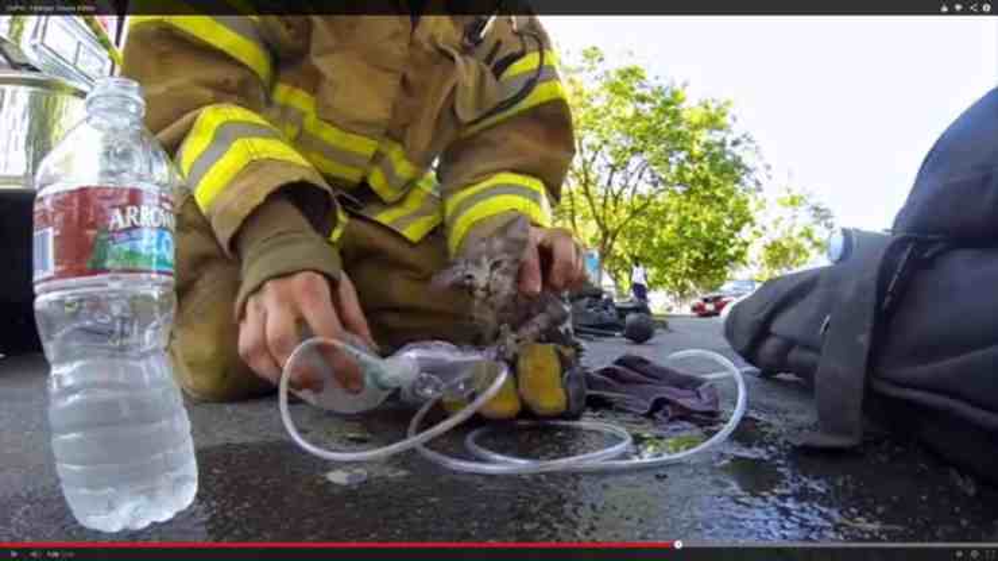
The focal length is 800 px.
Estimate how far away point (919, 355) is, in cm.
78.2
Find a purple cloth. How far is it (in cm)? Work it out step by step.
Pixel: (653, 391)
Opposite edges: (587, 378), (719, 405)
Size in the image = sqrt((719 - 587)^2 + (405 - 378)^2) = 135 px
Actual size ≈ 18.2 cm
Distance = focal length * actual size / size in the image = 800 * 18.2 / 135 = 107.9 cm
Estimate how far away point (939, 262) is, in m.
0.817
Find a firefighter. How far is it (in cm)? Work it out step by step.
Pixel: (345, 180)
Opposite edges: (180, 224), (568, 119)
Size in the image = sqrt((568 - 180)^2 + (224 - 119)^2) = 402 px
Actual size ≈ 53.7 cm
Distance = focal length * actual size / size in the image = 800 * 53.7 / 402 = 106.9 cm
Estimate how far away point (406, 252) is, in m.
1.221
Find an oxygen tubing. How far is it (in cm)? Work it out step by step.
Pixel: (517, 461)
Opposite edges: (290, 433), (739, 421)
Size in the image = sqrt((739 - 290)^2 + (433 - 421)^2) = 449 px
Actual size ≈ 44.6 cm
Distance = focal length * actual size / size in the image = 800 * 44.6 / 449 = 79.5 cm
